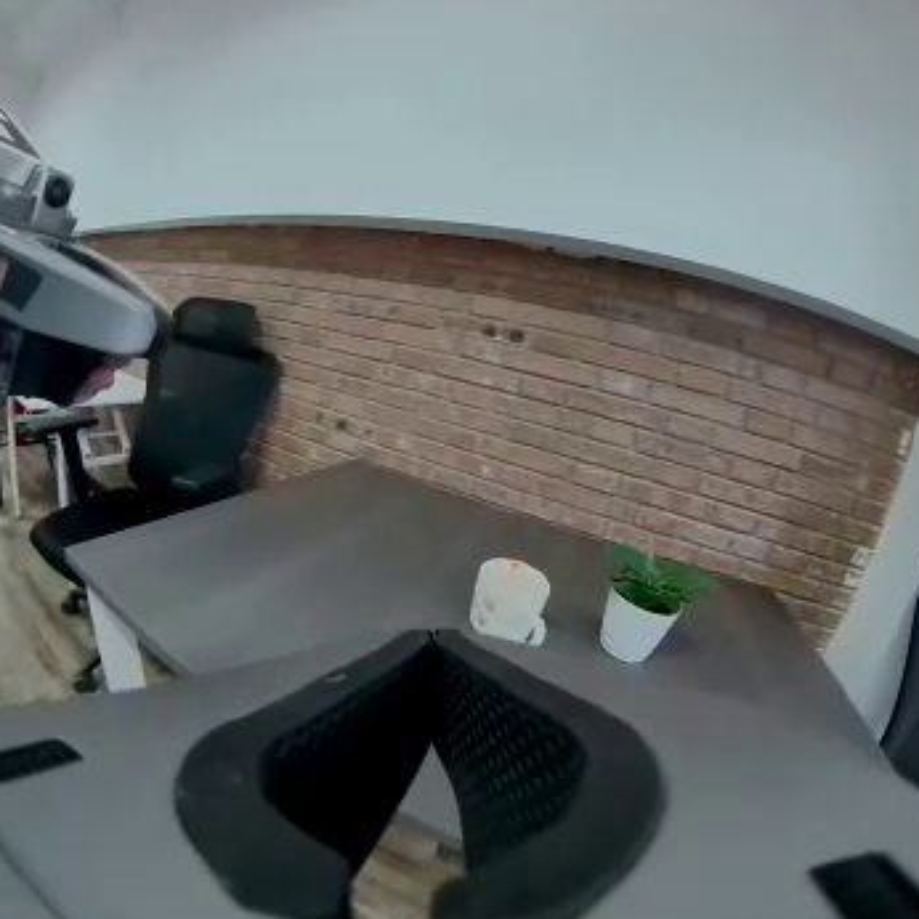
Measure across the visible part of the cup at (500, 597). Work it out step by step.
True span ≈ 9.6 cm
Endpoints: (473, 592), (544, 606)
Span in the image = sqrt((544 - 473)^2 + (606 - 592)^2) = 72 px
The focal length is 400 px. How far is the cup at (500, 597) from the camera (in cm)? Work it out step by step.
Distance = focal length * true span / span in the image = 400 * 9.6 / 72 = 53.3 cm
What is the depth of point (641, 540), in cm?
92.6
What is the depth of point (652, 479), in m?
0.906
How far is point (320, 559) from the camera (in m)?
0.628
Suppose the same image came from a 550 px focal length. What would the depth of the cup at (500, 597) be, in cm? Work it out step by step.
Distance = focal length * true span / span in the image = 550 * 9.6 / 72 = 73.3 cm
